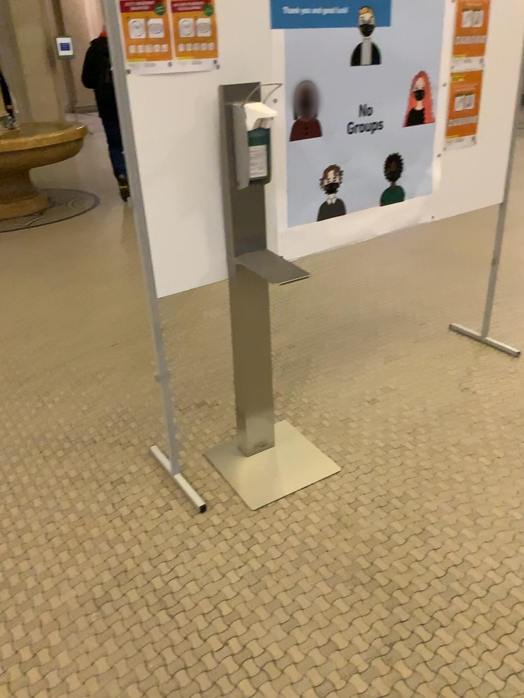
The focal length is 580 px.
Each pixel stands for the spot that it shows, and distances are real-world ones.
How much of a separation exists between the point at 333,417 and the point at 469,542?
821 millimetres

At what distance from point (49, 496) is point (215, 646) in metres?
0.90

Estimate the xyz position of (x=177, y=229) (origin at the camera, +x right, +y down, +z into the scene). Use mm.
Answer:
(-264, -356, 1832)

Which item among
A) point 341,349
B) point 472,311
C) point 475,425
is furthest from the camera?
point 472,311

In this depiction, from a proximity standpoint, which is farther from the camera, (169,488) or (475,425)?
(475,425)

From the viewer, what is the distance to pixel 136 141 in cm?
165

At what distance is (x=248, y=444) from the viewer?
7.52ft

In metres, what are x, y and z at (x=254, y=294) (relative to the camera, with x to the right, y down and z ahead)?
(-0.02, -0.17, 2.05)

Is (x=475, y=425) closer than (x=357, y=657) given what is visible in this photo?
No

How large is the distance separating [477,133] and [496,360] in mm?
1093

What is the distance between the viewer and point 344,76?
1996mm

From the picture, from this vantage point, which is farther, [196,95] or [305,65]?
[305,65]

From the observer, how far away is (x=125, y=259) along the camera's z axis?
4.62 metres

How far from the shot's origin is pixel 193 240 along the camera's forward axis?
73.8 inches

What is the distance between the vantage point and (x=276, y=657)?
153cm

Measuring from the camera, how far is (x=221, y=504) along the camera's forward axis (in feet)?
6.76

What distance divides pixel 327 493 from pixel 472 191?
1520 mm

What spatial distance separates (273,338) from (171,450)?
115cm

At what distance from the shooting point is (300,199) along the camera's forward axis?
2.07m

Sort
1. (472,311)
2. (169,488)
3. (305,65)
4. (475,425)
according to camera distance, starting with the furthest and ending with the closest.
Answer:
(472,311) > (475,425) > (169,488) > (305,65)

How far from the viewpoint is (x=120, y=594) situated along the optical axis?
1.73 meters

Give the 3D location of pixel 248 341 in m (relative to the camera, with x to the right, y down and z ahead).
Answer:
(-0.05, 0.00, 2.10)

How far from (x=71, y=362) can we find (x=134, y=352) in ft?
1.09
